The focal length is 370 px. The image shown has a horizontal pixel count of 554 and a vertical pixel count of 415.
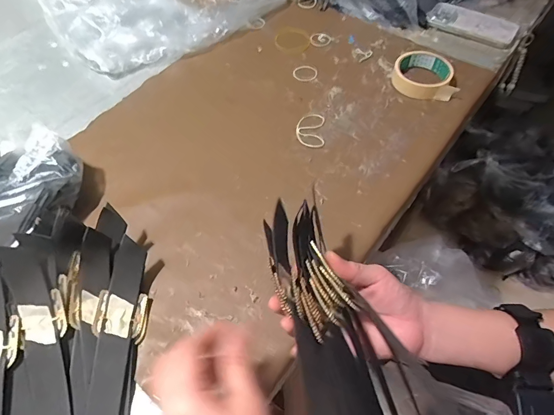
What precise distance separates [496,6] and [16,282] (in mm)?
920

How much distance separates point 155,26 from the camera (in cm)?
67.8

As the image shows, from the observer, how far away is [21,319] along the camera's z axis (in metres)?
0.354

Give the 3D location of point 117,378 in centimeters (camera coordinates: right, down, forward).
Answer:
(-15.4, 16.5, 35.3)

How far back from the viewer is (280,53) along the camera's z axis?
663 millimetres

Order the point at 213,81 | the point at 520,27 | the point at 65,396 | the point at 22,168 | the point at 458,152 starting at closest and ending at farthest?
the point at 65,396
the point at 22,168
the point at 213,81
the point at 520,27
the point at 458,152

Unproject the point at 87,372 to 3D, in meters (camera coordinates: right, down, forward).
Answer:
(-0.183, 0.159, 0.352)

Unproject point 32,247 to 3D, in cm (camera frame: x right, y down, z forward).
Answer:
(-23.6, 3.9, 35.4)

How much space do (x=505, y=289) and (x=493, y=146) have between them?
0.471m

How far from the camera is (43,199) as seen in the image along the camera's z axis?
0.428 m

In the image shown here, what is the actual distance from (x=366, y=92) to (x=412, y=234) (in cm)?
78.8

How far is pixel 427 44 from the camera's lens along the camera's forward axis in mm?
683

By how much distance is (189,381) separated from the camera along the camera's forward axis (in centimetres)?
24.8

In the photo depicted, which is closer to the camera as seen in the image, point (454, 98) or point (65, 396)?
point (65, 396)

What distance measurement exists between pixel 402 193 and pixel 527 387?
25.3 cm

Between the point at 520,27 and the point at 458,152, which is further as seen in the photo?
the point at 458,152

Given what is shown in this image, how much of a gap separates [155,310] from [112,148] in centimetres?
26.3

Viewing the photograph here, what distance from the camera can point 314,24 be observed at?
746mm

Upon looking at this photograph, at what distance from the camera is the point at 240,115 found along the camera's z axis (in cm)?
57.2

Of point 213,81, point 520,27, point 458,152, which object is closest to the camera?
point 213,81

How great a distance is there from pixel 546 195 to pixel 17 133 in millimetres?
1265

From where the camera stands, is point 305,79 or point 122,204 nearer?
point 122,204

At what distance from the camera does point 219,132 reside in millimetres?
545
